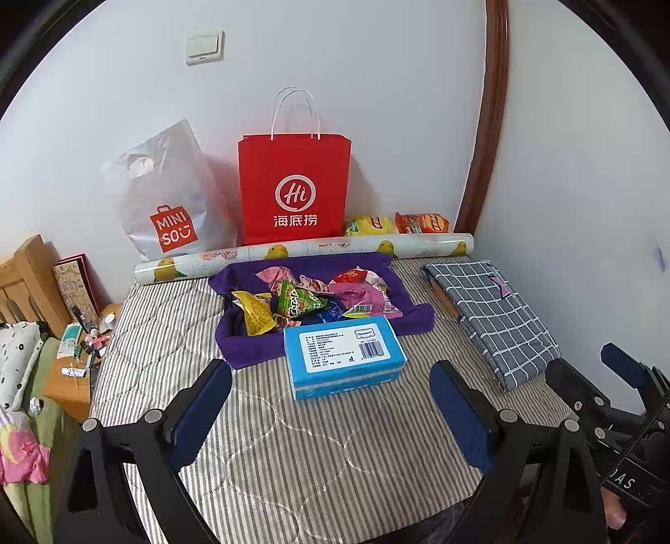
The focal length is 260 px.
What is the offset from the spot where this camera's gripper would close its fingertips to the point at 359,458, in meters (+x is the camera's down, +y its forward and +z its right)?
(0.177, 0.144, 0.037)

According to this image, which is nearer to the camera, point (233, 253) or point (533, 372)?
point (533, 372)

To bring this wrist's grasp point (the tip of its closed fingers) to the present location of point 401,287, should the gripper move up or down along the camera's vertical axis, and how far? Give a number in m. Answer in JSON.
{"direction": "up", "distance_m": 0.040}

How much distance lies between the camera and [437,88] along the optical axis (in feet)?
1.66

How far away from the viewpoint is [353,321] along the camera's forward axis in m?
0.38

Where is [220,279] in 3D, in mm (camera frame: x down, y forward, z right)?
(-23, 487, -222)

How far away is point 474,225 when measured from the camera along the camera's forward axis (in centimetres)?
77.4

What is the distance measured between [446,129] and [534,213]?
1.153ft

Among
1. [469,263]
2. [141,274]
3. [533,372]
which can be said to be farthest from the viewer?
[469,263]

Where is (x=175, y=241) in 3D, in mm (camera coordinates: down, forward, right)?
(-103, 466, -327)

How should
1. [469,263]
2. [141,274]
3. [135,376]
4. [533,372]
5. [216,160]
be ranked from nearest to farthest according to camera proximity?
[135,376] → [533,372] → [141,274] → [216,160] → [469,263]

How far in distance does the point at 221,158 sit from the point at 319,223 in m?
0.29

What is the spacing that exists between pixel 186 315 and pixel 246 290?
0.435ft

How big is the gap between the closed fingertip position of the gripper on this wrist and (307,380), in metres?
0.19

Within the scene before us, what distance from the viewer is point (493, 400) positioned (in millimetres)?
337

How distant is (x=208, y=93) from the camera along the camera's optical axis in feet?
1.34

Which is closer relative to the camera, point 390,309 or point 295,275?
point 390,309

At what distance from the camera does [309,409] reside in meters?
0.32

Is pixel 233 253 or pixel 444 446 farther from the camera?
pixel 233 253

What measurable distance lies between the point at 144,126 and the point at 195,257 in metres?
0.37

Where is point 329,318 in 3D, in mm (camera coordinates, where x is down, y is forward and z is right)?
(47, 434, -2)

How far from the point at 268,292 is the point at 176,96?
521mm

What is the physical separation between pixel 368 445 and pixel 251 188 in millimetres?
496

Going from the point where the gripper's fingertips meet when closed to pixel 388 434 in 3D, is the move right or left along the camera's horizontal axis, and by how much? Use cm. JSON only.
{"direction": "right", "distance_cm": 7.9}

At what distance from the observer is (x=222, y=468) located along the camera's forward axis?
0.24 meters

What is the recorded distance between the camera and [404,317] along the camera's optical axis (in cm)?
42.4

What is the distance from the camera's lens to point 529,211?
1.775 ft
